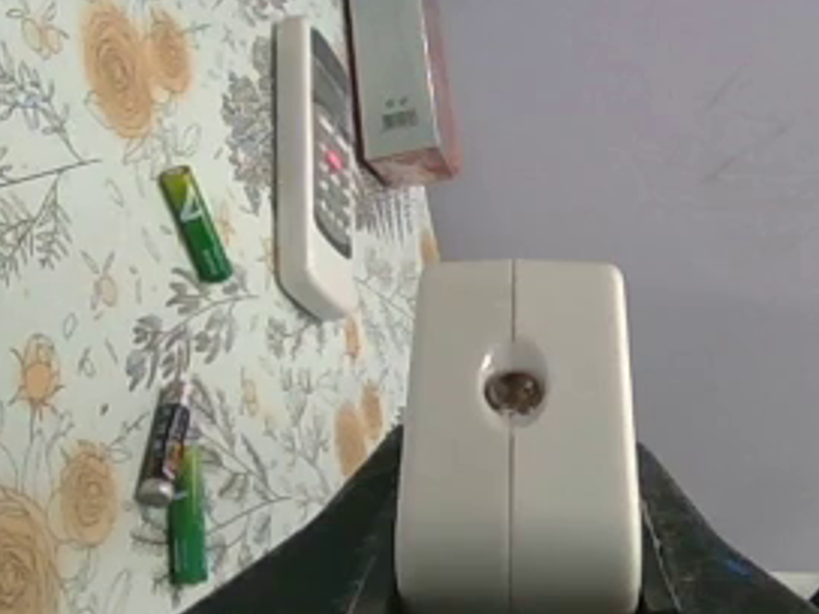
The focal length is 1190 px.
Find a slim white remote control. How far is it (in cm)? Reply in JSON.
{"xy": [314, 94], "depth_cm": 52.2}
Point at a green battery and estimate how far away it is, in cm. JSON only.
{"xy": [182, 194], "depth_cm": 40.6}
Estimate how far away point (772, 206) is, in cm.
77.6
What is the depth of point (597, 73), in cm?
77.8
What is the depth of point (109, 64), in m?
0.379
